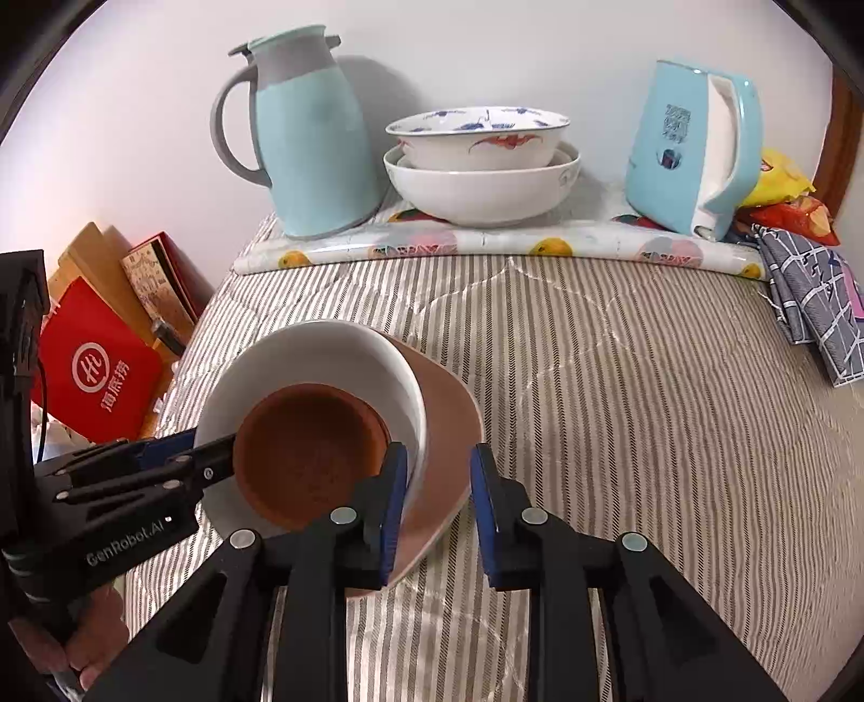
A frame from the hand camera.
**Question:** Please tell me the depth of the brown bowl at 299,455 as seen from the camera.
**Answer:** 13.9 cm

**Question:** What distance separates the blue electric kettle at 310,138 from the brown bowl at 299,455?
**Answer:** 28.7 cm

